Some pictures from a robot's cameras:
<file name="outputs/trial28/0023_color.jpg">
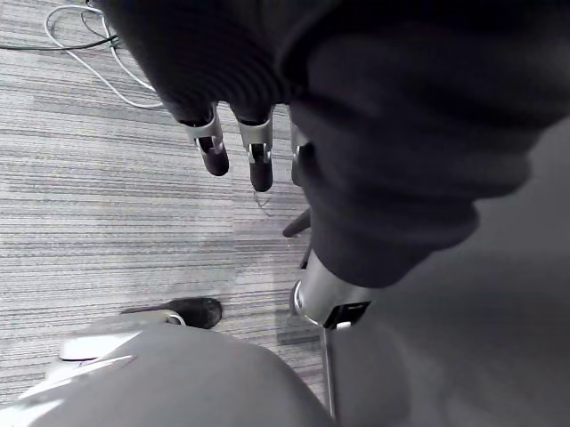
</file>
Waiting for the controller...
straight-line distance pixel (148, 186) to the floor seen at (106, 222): 10 cm
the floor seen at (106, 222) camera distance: 52 cm
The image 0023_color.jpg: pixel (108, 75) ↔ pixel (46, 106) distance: 13 cm
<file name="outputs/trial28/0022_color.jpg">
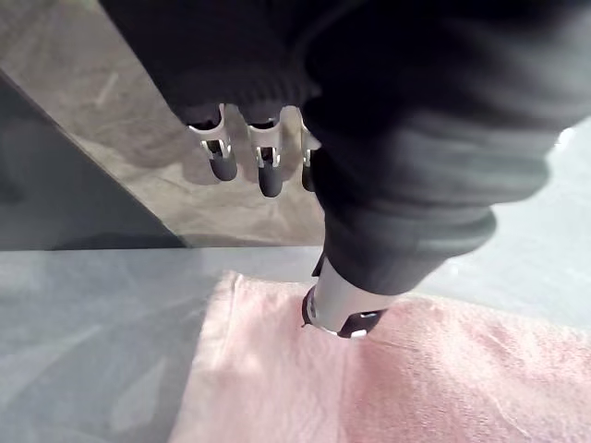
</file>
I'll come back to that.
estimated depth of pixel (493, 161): 5 cm
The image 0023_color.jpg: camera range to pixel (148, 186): 56 cm
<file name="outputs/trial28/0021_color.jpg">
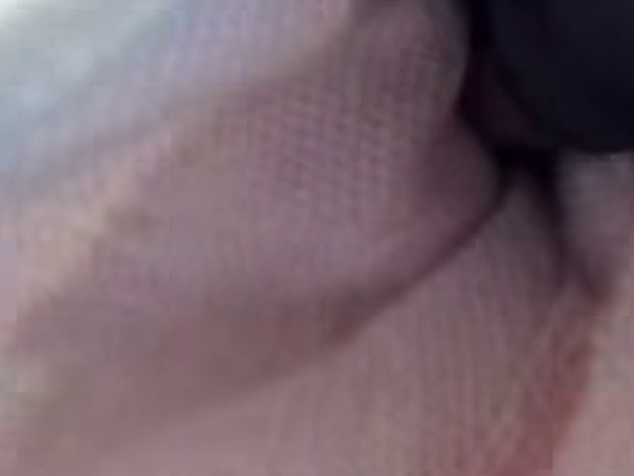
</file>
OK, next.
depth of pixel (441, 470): 9 cm
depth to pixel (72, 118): 9 cm
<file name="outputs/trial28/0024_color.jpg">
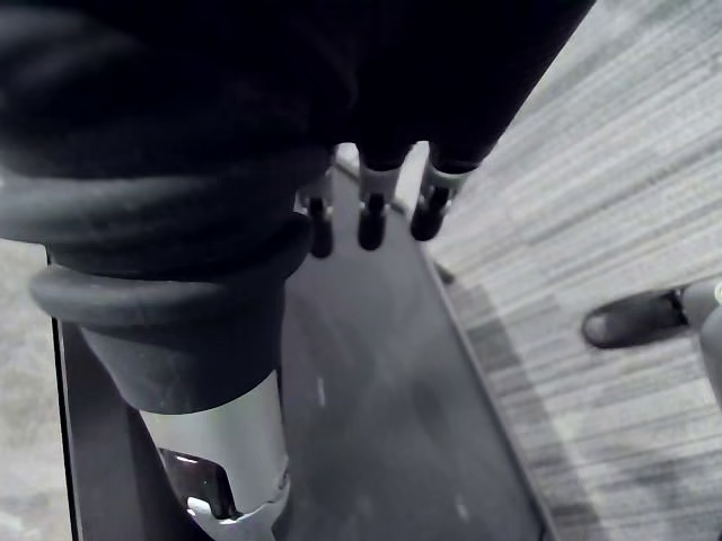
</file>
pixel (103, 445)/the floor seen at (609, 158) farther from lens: the floor seen at (609, 158)
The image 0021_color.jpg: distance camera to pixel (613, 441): 8 cm
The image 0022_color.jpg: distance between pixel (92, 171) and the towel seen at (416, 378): 25 cm
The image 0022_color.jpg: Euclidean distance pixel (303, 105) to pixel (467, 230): 5 cm
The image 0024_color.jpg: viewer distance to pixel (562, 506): 51 cm
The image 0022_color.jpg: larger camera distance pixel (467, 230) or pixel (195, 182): pixel (195, 182)
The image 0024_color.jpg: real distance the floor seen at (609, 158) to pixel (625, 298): 22 cm
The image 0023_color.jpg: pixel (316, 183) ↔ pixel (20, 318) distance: 63 cm
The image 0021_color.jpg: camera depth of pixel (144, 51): 8 cm
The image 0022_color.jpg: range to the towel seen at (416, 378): 18 cm
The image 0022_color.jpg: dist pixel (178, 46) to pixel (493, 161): 7 cm
